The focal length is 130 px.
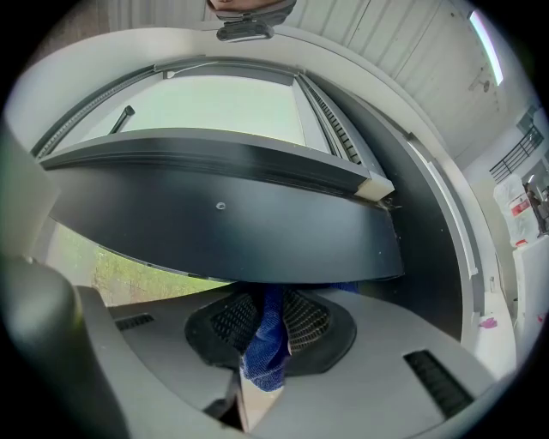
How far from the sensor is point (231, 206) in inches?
2.85

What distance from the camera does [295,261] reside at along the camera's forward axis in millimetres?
67

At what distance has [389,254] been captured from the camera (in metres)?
0.083

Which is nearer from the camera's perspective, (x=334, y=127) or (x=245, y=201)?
(x=245, y=201)

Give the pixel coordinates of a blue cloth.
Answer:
(264,343)

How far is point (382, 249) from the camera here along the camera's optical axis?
0.084m

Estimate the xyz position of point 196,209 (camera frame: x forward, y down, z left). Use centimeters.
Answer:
(6.7, -0.3, 4.6)

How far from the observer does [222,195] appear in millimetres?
74

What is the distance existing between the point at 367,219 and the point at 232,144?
0.383ft

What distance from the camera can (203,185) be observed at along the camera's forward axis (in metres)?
0.074

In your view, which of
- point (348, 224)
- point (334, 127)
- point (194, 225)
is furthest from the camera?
point (334, 127)

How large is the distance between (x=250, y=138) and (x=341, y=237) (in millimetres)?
90

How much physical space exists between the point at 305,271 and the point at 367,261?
0.154ft

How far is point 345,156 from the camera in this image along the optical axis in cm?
12.5

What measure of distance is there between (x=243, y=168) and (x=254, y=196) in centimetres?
2.4

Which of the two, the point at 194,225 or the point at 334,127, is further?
the point at 334,127

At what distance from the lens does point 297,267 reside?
65 mm

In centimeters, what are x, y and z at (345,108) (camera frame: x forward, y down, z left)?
(17.5, -19.1, -12.5)
